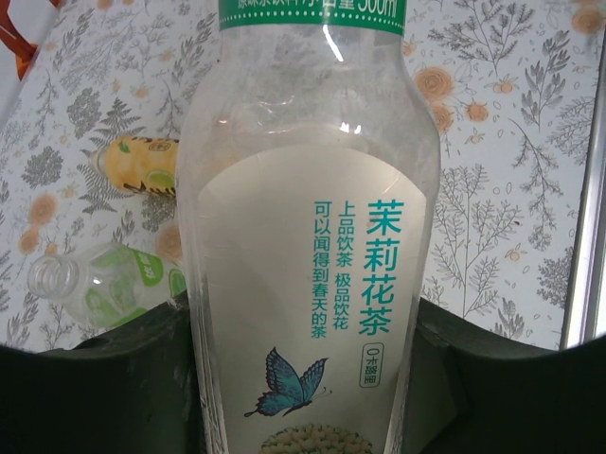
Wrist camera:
Report the depth value at the yellow bottle near (142, 164). Answer in a sentence. The camera is 14.6 in from the yellow bottle near (142, 164).
Tell me if the green-tinted bottle near (114, 284) is beyond 4.6 in from the camera. Return a boolean. true
Next, the distance between the spot at pixel (62, 230) and the green-tinted bottle near (114, 284). Tell me briefly. Estimated: 9.3 in.
What's the distance from my viewpoint to the spot at pixel (293, 305)? Answer in a sentence. I'd say 2.9 in.
Give me the range from the camera to the spot at pixel (62, 230). Tell me briefly. About 17.6 in from the camera.
Assess if the spot at pixel (123, 67) is at a larger distance from the camera than the spot at pixel (579, 265). Return a boolean. true
Could you check if the spot at pixel (58, 164) is closer to the camera than 10 in? Return a boolean. false
